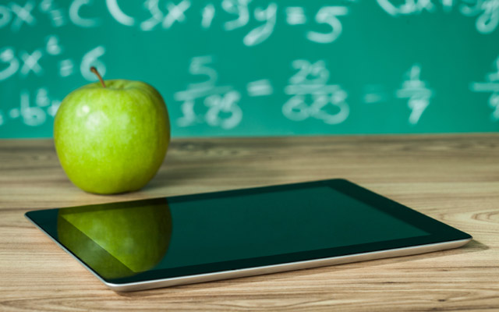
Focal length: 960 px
- What depth does the camera see the spot at (x=403, y=49) at? No need to be exact. Reply in plain English.
- Around 931mm.
- So is the tablet further from the camera than 1000mm, would you say?
- No
- I want to know how far the green apple at (x=111, y=135) is from the camera. No need to be exact. Reply in plain English.
- About 666mm from the camera.
- Looking at this photo, what's the depth of the spot at (x=315, y=232)? No need to be exact. Reply in plain English.
- 583mm from the camera.
